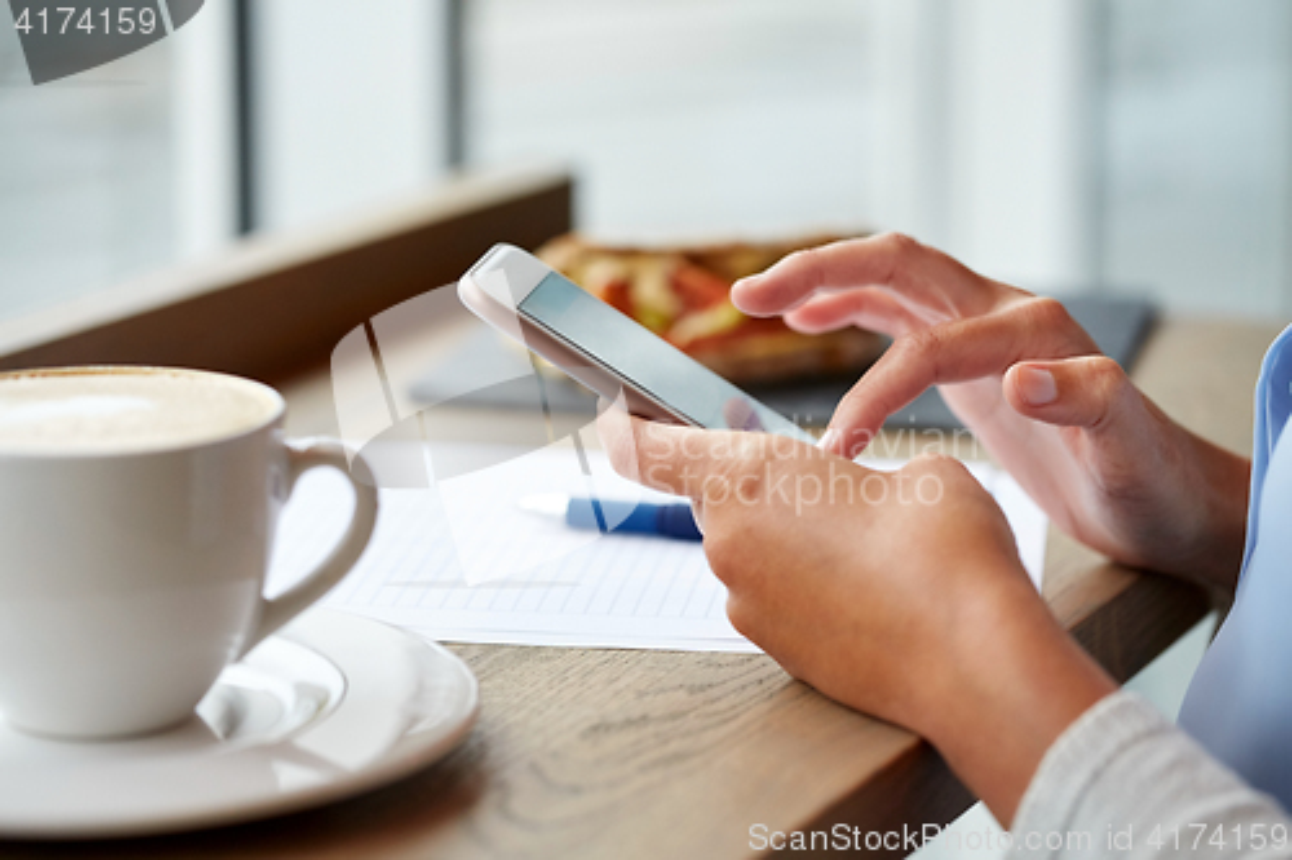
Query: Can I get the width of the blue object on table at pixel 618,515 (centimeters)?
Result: roughly 1.1 centimeters
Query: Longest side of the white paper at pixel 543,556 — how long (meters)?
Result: Looks like 0.262 meters.
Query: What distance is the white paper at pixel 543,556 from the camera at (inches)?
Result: 28.4 inches.
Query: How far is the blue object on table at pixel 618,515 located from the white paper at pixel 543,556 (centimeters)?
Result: Somewhere around 4.4 centimeters.
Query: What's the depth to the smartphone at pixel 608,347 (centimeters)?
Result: Around 65.7 centimeters.
